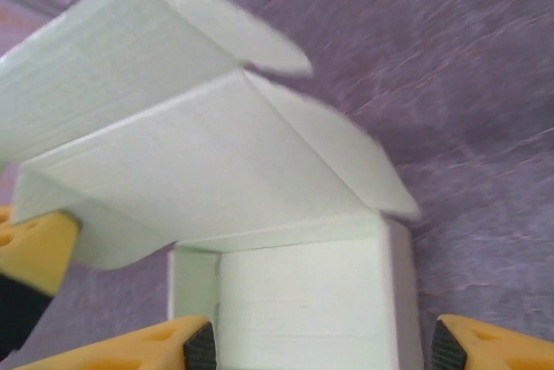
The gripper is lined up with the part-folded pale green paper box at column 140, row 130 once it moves 7.1 cm to the left and 2.7 cm up.
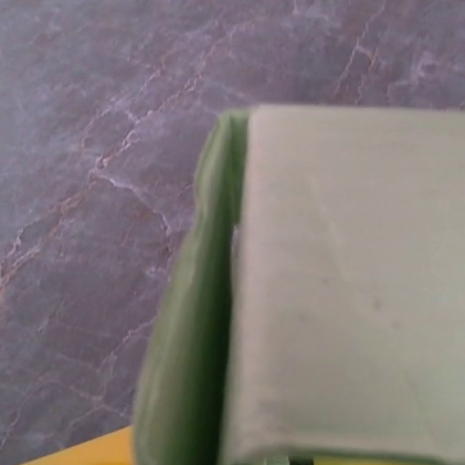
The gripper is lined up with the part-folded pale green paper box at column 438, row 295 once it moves 1.6 cm to the right and 4.8 cm up.
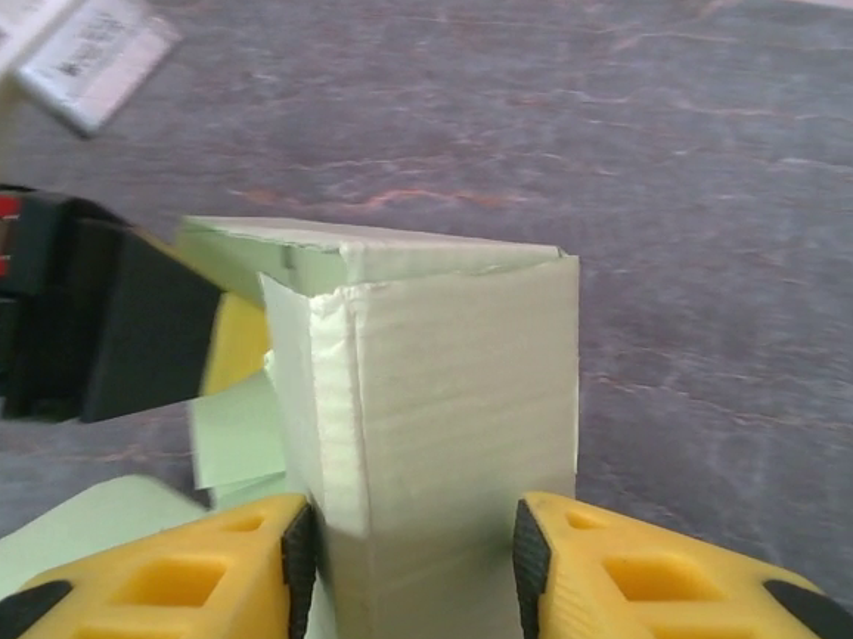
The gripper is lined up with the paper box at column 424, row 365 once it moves 0.1 cm to the right and 2.9 cm up.
